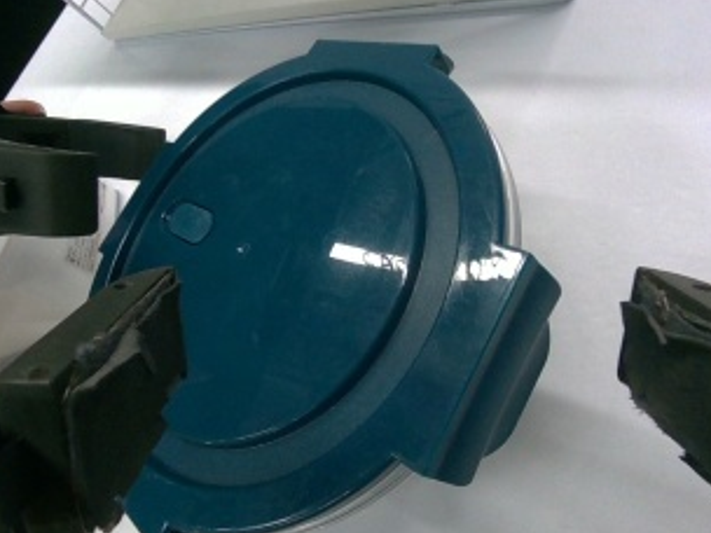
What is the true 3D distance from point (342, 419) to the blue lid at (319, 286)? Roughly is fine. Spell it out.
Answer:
three centimetres
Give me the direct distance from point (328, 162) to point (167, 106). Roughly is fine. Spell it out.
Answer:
twenty-six centimetres
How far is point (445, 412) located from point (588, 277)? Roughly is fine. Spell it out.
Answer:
nine centimetres
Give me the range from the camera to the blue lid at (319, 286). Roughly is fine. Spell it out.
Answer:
thirteen centimetres
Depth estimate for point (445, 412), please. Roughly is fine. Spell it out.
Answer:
ten centimetres
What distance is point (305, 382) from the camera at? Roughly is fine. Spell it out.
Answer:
twelve centimetres
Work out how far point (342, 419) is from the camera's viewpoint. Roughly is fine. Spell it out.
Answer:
eleven centimetres
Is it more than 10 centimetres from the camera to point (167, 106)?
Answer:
yes
